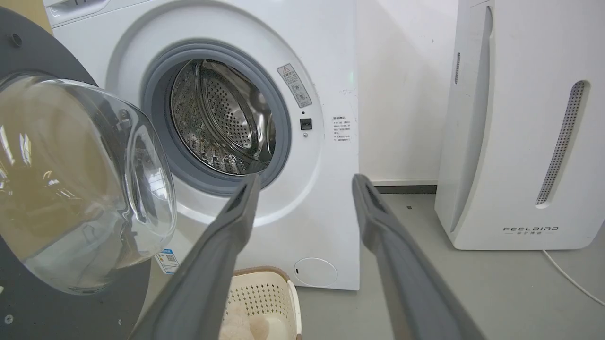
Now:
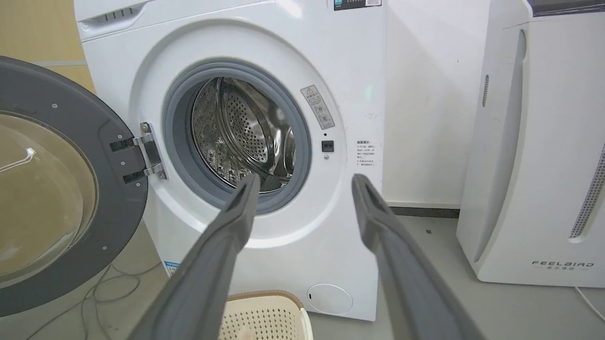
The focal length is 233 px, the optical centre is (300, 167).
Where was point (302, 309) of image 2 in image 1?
[289, 281]
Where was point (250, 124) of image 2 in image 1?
[232, 110]
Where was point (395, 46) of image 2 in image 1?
[373, 28]
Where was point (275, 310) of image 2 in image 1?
[264, 286]
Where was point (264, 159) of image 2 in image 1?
[249, 145]
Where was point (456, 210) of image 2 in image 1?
[434, 186]
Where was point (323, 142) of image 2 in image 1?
[301, 121]
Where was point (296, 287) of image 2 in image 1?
[283, 262]
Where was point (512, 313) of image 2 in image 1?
[485, 277]
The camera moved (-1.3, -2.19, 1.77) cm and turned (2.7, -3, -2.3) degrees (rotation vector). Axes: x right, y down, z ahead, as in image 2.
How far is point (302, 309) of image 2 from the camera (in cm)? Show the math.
Same point in image 1: (289, 281)
Lens distortion: small
With the camera's turn undone = (289, 281) rotated by (-2.7, 3, 2.3) degrees = (296, 294)
Disparity in y = 294 − 309 = -15 px
Pixels from centre = 294 − 167 = 127 px
Depth = (focal length × move down − pixels from centre × move ahead) ÷ disparity = (233 × (-2.19) − 127 × 1.77) ÷ (-15) = (-510.27 − 224.79) ÷ (-15) = -735.06 ÷ (-15) = 49.0 cm
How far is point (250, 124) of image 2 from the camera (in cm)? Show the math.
Same point in image 1: (232, 110)
Lens distortion: small
With the camera's turn undone = (232, 110) rotated by (-2.7, 3, 2.3) degrees = (248, 120)
Disparity in y = 120 − 124 = -4 px, too small to triangulate
Depth ≈ 85.1 cm
